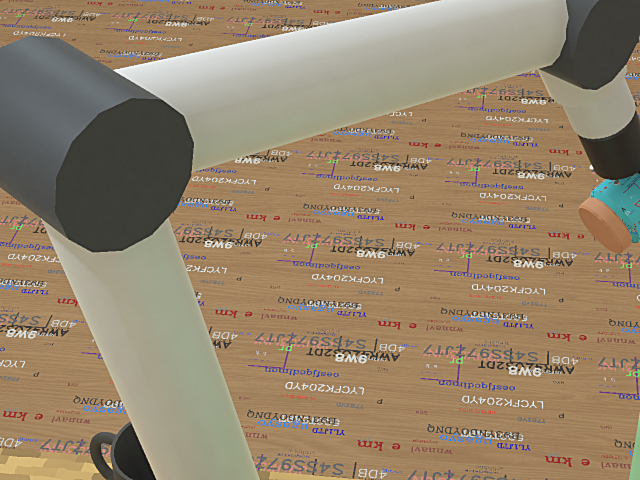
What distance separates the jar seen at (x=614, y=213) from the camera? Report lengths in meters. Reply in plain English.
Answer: Close to 1.19 m.
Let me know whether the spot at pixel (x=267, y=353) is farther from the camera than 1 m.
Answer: Yes
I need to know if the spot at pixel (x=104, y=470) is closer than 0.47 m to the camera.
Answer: No
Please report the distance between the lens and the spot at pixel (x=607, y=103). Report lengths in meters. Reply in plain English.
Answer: The depth is 1.11 m.
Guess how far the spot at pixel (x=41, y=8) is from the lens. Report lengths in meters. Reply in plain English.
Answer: Roughly 3.87 m.
